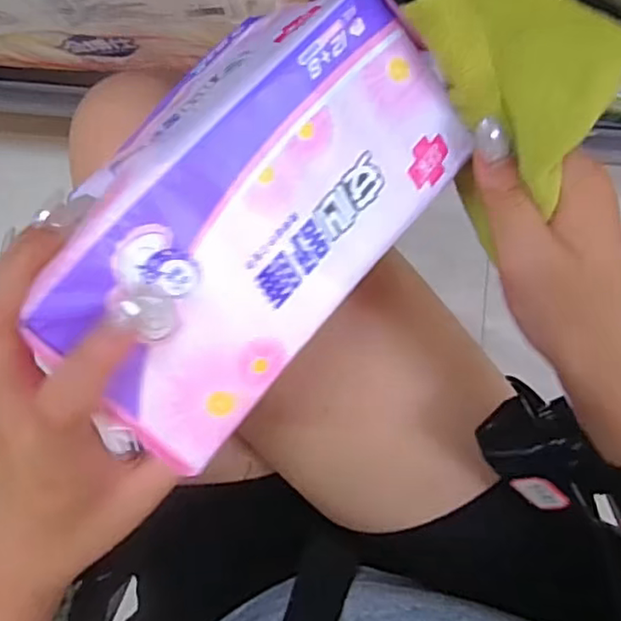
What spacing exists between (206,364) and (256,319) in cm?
2.2

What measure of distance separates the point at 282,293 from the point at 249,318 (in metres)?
0.014

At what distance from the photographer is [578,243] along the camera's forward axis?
0.228 metres

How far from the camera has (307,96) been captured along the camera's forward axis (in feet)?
0.636

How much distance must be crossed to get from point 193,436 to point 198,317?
0.042 m

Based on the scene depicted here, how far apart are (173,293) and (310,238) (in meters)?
0.050

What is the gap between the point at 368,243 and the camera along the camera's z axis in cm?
22.2

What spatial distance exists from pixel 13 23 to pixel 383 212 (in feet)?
1.439

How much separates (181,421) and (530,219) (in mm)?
145

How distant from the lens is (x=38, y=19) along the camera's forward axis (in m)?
0.477

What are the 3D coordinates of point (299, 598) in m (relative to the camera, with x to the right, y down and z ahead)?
(-0.008, 0.159, 0.381)

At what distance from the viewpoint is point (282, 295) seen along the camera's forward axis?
0.688ft

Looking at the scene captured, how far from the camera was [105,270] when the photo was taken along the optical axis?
0.185 meters

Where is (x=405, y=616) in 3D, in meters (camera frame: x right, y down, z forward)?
(0.052, 0.165, 0.376)

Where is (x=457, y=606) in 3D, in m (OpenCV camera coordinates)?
(0.083, 0.162, 0.380)

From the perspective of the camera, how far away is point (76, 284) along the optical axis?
0.183 meters

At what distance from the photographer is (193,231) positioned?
192mm

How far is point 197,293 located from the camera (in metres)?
0.198
